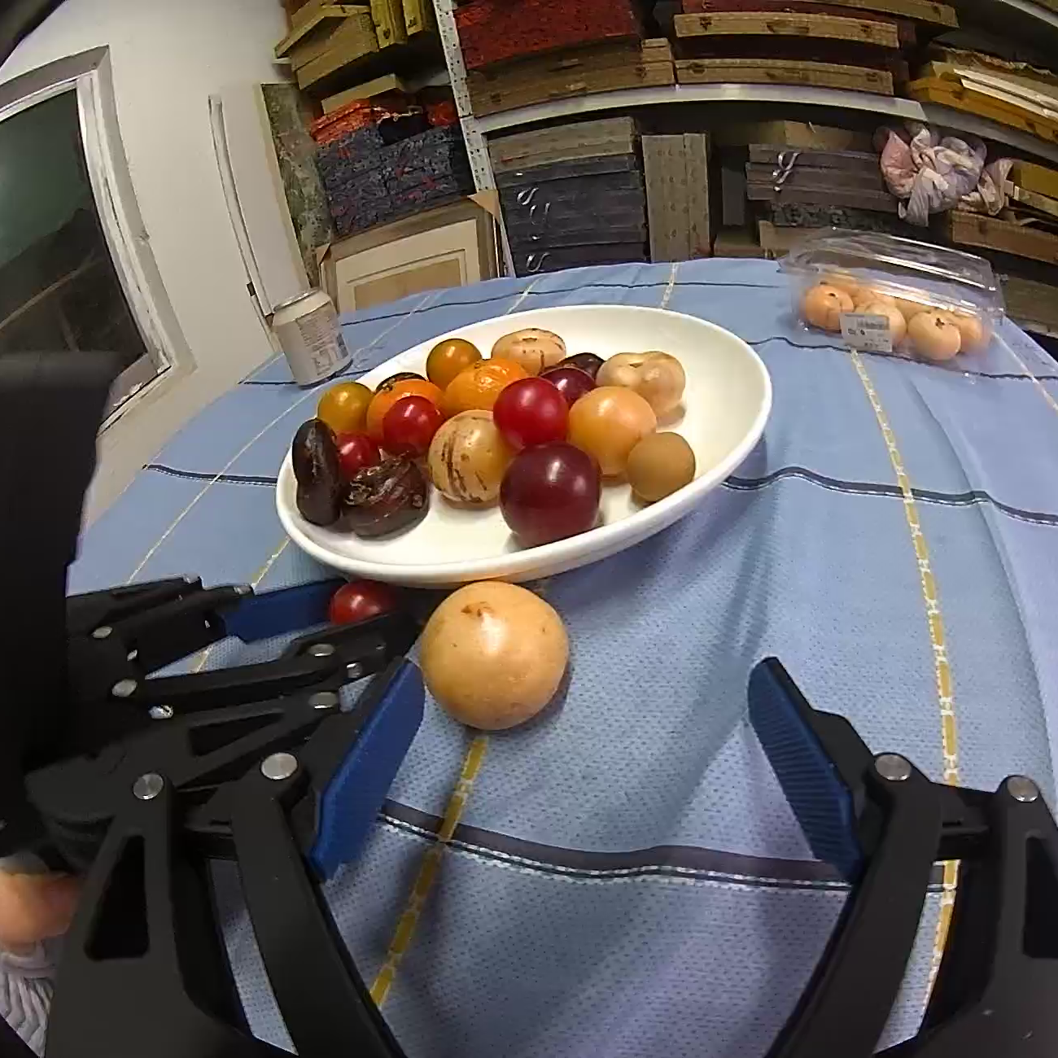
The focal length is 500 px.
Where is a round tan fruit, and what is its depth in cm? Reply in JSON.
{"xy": [494, 653], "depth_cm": 13.3}
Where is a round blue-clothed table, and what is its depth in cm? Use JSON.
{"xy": [958, 570], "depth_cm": 15.9}
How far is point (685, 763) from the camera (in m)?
0.131
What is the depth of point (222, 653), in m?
0.188
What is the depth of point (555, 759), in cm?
14.1
